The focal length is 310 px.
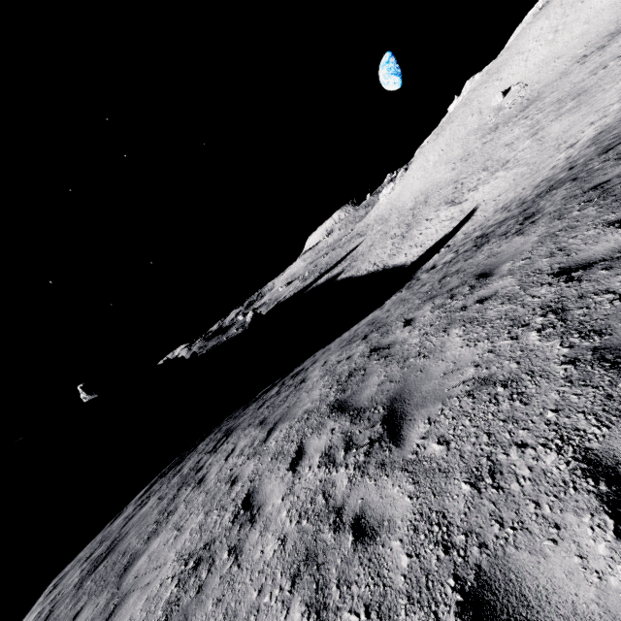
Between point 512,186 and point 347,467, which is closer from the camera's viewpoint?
point 347,467

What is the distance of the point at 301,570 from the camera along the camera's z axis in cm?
300

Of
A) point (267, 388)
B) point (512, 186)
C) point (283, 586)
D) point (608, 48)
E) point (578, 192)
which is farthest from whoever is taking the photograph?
point (608, 48)

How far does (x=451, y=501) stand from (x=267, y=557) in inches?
91.0

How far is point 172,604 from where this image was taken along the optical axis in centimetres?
405

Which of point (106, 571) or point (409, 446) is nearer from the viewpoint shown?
point (409, 446)

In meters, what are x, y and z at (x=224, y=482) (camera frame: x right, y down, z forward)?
(-1.83, 3.67, 6.61)

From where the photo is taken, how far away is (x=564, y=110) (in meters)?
28.8

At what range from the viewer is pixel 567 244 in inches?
191

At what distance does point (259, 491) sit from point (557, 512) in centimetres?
424

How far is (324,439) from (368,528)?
6.93 ft

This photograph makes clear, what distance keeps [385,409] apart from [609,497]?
2655 mm

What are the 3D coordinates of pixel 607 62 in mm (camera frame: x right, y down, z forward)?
(26953, -22469, 28141)

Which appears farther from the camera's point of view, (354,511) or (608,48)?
(608,48)

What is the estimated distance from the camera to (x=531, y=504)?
207cm

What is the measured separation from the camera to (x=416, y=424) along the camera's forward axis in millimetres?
3578

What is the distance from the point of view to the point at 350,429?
4586mm

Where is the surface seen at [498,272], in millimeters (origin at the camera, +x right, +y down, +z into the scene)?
(3586, -732, 5930)

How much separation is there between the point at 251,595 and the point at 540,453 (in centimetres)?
311

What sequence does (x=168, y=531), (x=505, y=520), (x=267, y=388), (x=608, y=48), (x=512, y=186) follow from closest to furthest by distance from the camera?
(x=505, y=520), (x=168, y=531), (x=267, y=388), (x=512, y=186), (x=608, y=48)

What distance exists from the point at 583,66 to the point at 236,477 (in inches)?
2086

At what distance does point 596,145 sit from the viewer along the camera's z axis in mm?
11891

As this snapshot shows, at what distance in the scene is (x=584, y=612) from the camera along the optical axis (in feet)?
4.98
